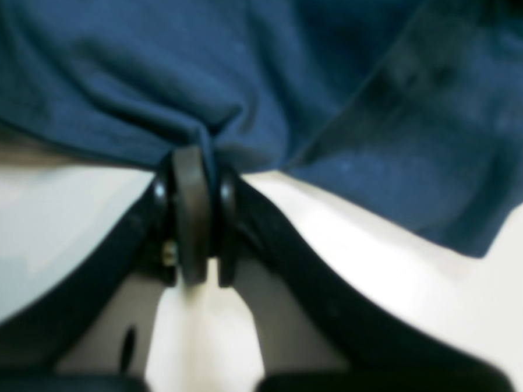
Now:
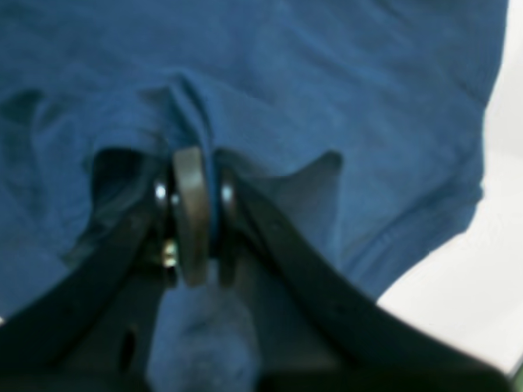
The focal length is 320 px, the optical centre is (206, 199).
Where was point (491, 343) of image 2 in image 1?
out of view
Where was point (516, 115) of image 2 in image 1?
out of view
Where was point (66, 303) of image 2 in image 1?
on the gripper
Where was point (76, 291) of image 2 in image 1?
on the gripper
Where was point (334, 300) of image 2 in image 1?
on the gripper
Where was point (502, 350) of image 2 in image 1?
out of view
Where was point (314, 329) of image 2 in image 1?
on the gripper
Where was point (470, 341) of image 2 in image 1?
out of view
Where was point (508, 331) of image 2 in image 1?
out of view
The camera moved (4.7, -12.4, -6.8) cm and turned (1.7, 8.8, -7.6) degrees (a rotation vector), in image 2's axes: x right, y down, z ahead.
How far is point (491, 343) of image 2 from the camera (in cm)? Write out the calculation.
Match in image 1: out of view, so can't triangulate
Depth ≈ 21.9 cm
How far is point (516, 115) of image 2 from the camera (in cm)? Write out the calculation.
Match in image 1: out of view, so can't triangulate
Depth ≈ 19.9 cm
